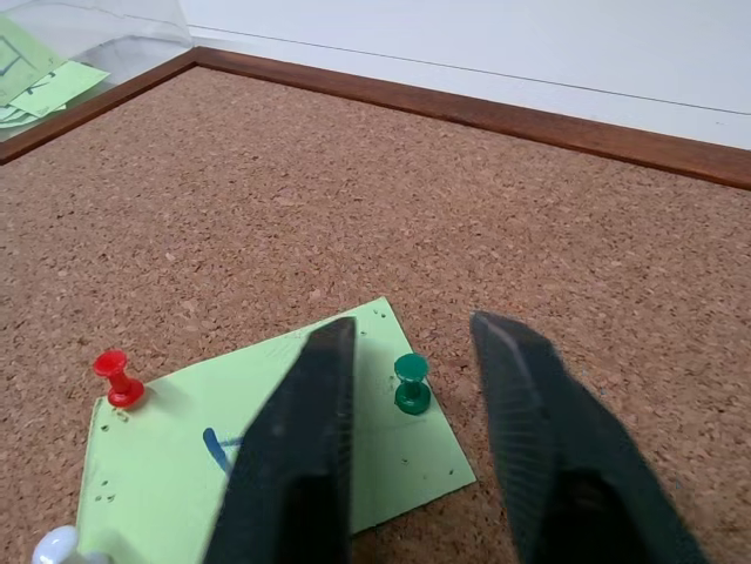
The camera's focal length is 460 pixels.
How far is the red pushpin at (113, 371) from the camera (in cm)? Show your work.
True size ~ 1.3 cm
Opposite edges: (103, 354), (132, 403)
Size in pixels = sqrt((132 - 103)**2 + (403 - 354)**2) = 57 px
Depth = focal length * true size / size in pixels = 460 * 1.3 / 57 = 10.5 cm
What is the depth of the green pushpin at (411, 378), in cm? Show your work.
True size ~ 1.3 cm
Opposite edges: (411, 354), (413, 414)
Size in pixels = sqrt((413 - 411)**2 + (414 - 354)**2) = 60 px
Depth = focal length * true size / size in pixels = 460 * 1.3 / 60 = 10.0 cm
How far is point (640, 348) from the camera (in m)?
0.099
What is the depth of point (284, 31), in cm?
30.0
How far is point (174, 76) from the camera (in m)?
0.249
